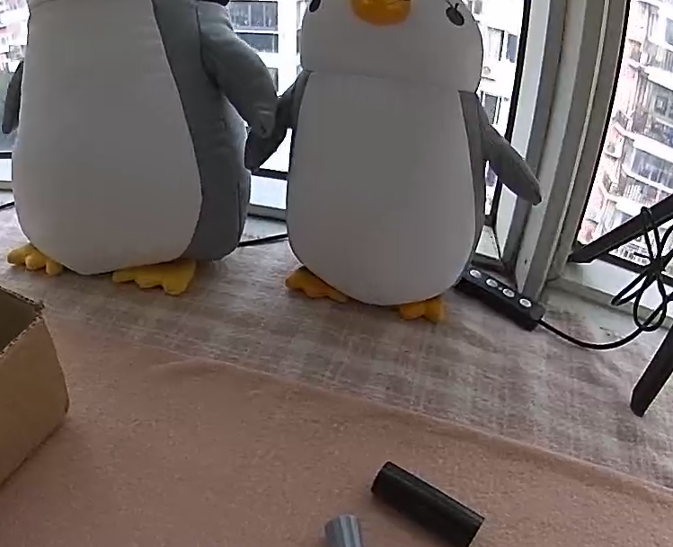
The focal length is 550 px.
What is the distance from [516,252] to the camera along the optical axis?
0.409 metres

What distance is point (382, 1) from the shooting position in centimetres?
27.3

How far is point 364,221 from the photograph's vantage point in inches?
12.88

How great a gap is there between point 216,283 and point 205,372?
0.093 m

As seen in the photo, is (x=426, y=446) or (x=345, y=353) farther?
(x=345, y=353)

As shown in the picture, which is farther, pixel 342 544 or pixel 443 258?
pixel 443 258

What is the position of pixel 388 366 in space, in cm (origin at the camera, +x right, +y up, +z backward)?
(3.0, -5.2, -31.7)

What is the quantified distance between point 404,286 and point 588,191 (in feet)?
0.550

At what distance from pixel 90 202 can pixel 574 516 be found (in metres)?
0.335

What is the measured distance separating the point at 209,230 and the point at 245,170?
5.1 cm

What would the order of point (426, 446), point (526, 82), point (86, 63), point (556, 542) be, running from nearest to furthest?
1. point (556, 542)
2. point (426, 446)
3. point (86, 63)
4. point (526, 82)

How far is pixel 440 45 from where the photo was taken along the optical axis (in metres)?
0.282

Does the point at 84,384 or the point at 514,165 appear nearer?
the point at 84,384

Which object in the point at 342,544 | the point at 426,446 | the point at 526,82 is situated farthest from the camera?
the point at 526,82

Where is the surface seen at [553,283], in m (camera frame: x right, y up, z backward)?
(0.170, 0.001, -0.412)

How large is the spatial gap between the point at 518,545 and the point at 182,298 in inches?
9.90

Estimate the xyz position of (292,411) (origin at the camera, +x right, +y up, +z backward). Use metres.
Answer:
(-0.022, -0.070, -0.275)

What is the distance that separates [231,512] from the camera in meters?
0.220

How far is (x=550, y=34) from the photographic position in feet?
1.064

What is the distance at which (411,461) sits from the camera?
25.6cm

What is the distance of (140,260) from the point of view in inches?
14.02

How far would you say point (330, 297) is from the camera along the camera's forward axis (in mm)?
366

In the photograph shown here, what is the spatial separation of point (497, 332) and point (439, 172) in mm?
117
